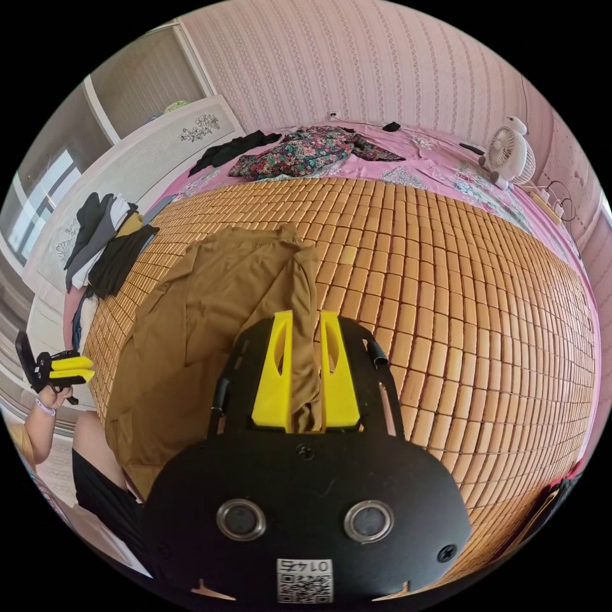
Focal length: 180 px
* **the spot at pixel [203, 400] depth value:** 21.7 centimeters
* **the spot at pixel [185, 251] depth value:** 39.8 centimeters
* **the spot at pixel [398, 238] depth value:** 27.7 centimeters
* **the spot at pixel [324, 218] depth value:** 33.3 centimeters
